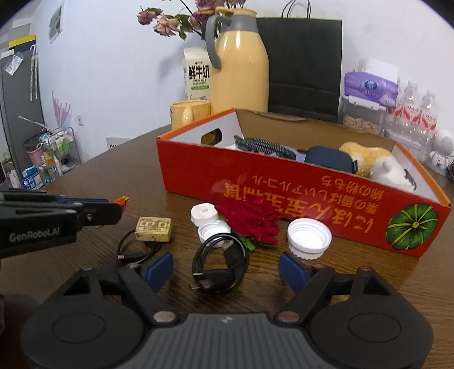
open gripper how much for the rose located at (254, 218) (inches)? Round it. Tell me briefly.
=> It measures about 2 inches.
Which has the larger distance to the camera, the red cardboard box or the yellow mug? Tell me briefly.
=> It would be the yellow mug.
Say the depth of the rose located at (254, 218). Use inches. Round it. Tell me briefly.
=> It's about 7 inches away.
